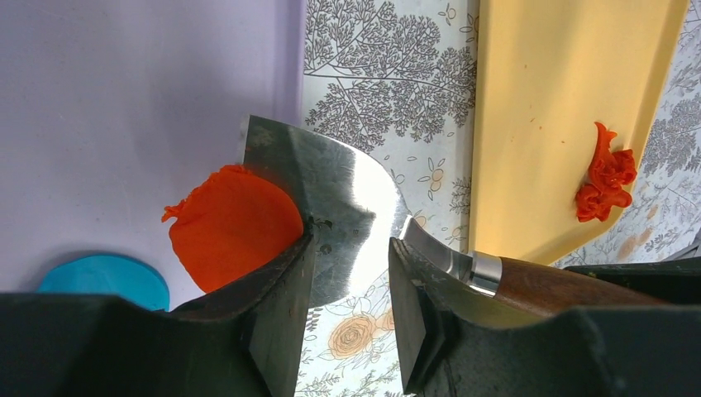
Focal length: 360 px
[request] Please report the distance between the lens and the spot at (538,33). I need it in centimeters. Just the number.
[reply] 23.5
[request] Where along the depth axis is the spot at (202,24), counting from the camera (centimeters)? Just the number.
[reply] 14.7
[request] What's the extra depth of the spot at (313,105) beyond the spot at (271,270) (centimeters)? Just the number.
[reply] 8.1
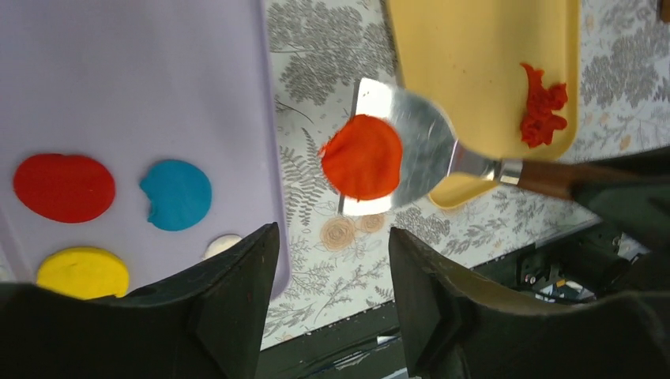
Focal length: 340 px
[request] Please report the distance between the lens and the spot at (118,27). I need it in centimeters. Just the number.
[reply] 24.6
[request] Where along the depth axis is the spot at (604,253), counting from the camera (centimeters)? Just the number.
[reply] 46.0
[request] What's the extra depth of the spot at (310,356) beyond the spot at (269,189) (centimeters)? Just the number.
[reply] 8.2
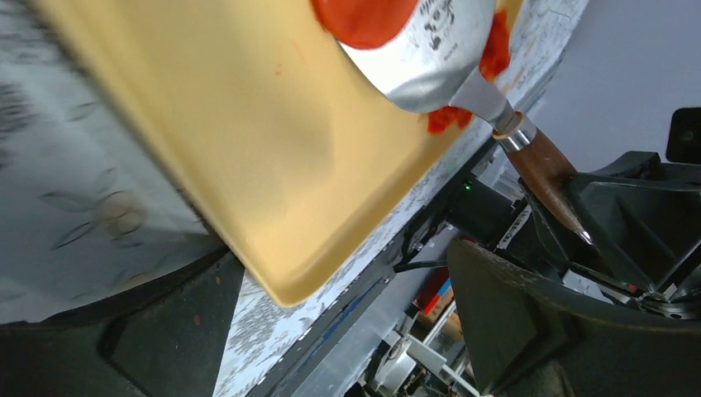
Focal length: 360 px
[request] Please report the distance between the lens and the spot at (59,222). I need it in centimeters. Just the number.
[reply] 8.6
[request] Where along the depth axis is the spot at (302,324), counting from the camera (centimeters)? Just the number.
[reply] 28.4
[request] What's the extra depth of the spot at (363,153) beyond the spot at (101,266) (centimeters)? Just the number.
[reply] 8.6
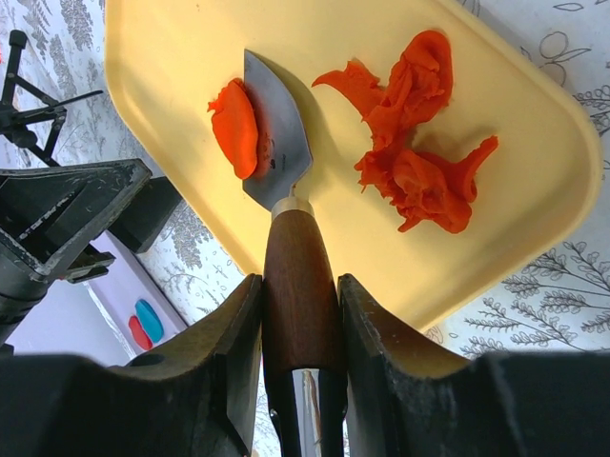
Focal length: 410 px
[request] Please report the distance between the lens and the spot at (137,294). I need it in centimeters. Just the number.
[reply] 55.1
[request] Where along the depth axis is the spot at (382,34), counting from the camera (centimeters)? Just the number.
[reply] 17.4
